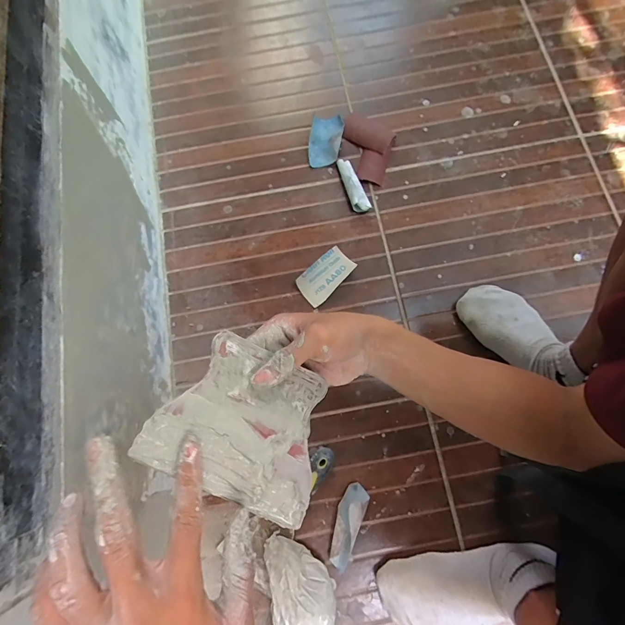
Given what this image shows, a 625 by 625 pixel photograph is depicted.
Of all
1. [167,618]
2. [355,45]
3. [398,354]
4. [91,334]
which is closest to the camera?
[167,618]

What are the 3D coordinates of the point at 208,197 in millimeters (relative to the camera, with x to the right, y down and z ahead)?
(-187, -208, 643)

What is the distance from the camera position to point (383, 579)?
0.476 meters

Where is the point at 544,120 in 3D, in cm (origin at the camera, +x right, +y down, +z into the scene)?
(42.3, -35.0, 64.9)

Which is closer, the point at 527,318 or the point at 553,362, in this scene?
the point at 553,362

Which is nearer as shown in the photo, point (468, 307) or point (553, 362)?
point (553, 362)

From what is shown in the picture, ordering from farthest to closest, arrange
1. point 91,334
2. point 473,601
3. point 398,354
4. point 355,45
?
1. point 355,45
2. point 473,601
3. point 91,334
4. point 398,354

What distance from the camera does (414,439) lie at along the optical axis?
1.746 ft

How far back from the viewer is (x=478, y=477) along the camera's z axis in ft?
1.680

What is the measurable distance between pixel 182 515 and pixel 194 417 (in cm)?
6.2

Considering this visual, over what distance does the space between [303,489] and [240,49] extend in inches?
33.20

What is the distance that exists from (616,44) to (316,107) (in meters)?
0.563

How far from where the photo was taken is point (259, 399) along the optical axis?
275mm

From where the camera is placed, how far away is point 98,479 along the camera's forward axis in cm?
18.7

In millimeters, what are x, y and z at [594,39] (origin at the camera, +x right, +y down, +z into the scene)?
(532, -516, 672)

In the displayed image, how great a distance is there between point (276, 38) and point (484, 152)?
0.479 metres

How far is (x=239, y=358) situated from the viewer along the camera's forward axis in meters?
0.284

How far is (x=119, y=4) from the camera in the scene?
644mm

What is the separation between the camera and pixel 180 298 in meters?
0.602

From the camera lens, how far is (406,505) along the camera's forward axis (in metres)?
0.514

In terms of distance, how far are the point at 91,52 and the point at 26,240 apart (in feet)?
1.206

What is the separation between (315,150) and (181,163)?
251 millimetres

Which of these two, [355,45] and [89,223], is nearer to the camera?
[89,223]
